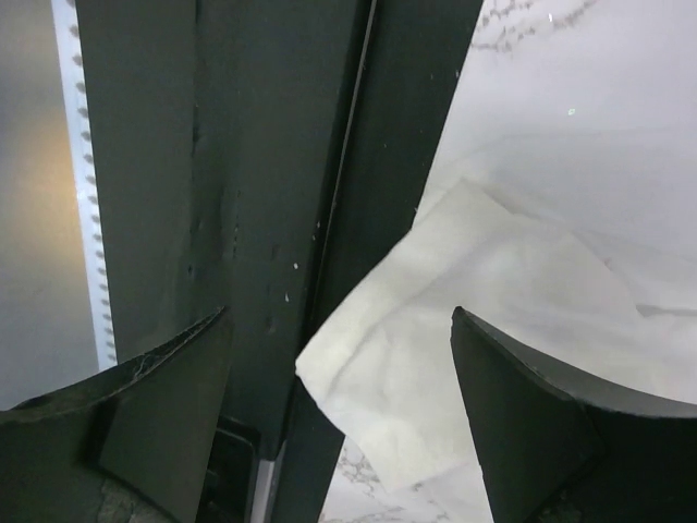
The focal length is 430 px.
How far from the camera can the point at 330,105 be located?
161 millimetres

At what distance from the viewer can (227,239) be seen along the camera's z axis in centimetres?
20.1

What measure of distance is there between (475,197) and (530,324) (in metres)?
0.06

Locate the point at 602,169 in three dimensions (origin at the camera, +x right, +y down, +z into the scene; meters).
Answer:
(0.089, -0.032, 0.147)

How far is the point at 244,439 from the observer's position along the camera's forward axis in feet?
0.88

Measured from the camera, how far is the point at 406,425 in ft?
0.75

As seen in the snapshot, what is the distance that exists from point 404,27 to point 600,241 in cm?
10.6

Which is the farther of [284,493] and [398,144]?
[284,493]

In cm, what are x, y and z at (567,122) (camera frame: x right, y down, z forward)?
(7.5, -4.8, 14.4)

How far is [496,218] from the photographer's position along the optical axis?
16.5 cm

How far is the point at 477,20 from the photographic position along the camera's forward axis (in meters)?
0.14

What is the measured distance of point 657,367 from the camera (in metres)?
0.17

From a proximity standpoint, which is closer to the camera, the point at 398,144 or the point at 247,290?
the point at 398,144

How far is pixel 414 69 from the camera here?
0.15m

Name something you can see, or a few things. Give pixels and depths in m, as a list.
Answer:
- black rail [261, 163]: 0.178 m

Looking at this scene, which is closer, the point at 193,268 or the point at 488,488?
the point at 488,488

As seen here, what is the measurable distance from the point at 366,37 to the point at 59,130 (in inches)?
6.03

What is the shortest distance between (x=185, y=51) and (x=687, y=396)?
24.7 centimetres
